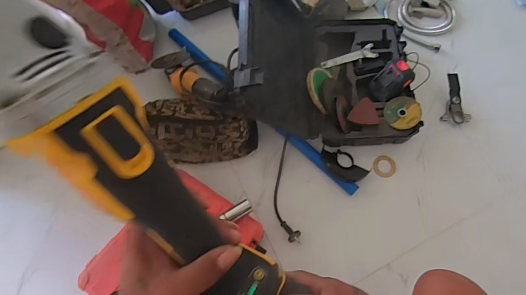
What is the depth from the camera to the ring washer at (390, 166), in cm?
84.2
